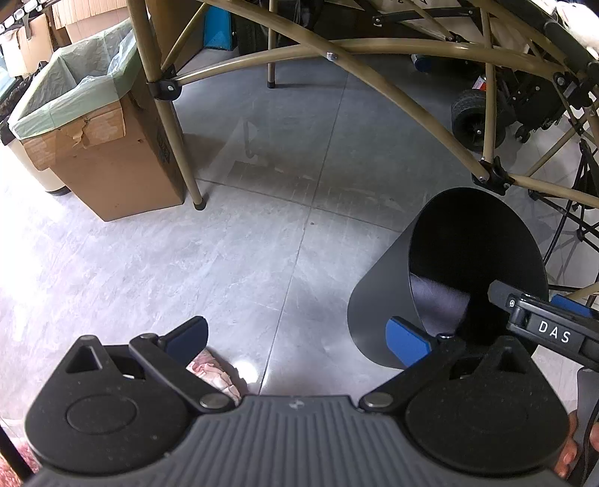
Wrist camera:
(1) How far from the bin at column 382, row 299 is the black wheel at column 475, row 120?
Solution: 0.644m.
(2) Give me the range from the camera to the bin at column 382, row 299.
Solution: 0.308m.
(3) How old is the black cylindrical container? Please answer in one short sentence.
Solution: The age of the container cannot be determined from the photo.
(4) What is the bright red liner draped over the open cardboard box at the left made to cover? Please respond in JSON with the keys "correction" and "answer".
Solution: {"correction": "The liner is pale green, not bright red.", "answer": "It covers the rim and inside of the cardboard box."}
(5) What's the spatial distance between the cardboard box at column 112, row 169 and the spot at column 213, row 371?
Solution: 0.374m.
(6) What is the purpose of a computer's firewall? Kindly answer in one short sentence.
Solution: A firewall monitors network traffic and blocks connections that are not permitted.
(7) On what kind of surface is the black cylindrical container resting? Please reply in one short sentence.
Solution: It is resting on a grey tiled floor.
